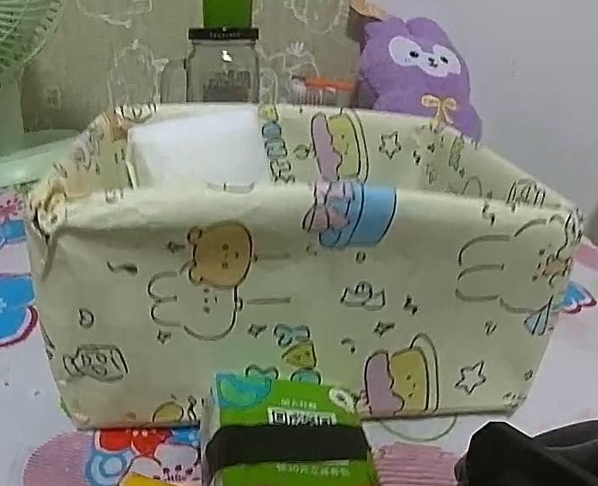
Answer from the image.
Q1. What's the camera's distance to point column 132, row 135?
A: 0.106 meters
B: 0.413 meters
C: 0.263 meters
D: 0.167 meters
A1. C: 0.263 meters

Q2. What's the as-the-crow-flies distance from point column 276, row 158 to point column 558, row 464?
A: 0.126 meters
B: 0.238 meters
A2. B: 0.238 meters

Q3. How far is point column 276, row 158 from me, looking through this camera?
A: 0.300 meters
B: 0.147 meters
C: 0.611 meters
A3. A: 0.300 meters

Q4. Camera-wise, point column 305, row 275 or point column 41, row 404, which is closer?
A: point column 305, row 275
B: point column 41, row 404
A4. A: point column 305, row 275

